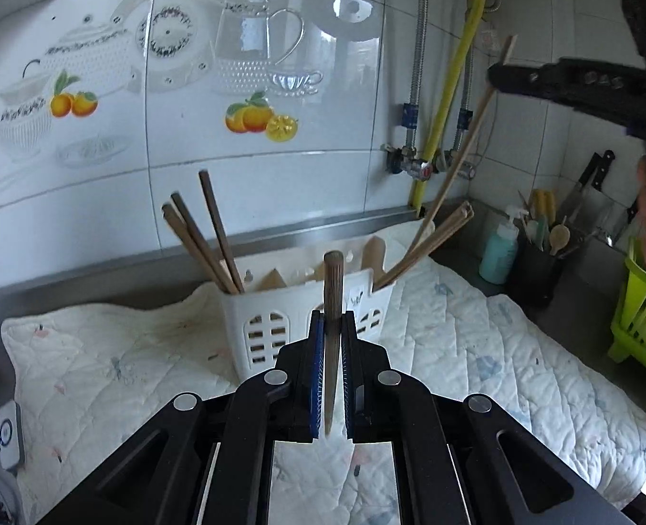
From the camera, how far is the surface at <400, 358> (inches)? Digits only.
14.3
i need the depth for the surface at <457, 326>
In inches, please. Digits only.
16.2
the surface at <529, 172> further from lens than the surface at <568, 322>
True or false?
true
The surface at <283, 28> or the surface at <325, 321>, which one's closer?
surface at <325, 321>
